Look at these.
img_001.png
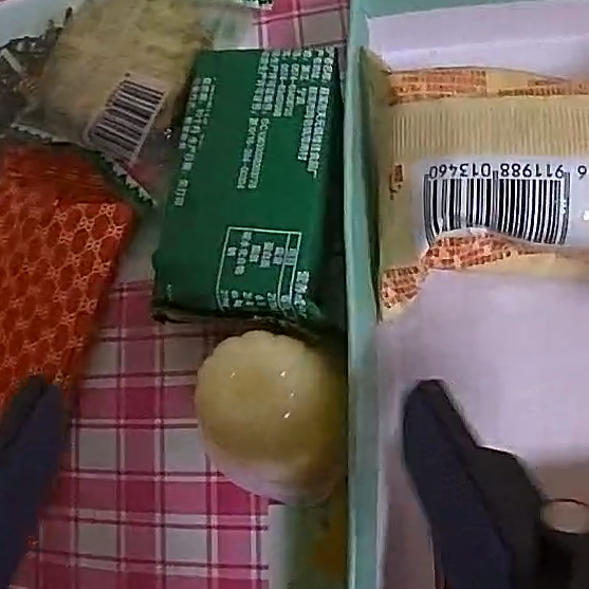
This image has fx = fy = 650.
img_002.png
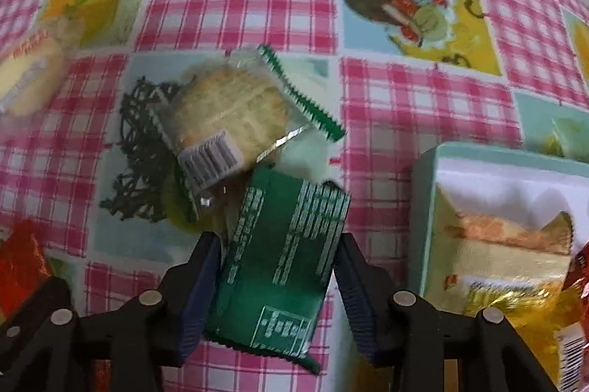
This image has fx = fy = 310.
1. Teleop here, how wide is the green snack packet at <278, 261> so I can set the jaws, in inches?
Edge to edge, the green snack packet at <278, 261> spans 1.4 inches.
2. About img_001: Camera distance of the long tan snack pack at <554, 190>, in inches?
Looking through the camera, the long tan snack pack at <554, 190> is about 4.7 inches away.
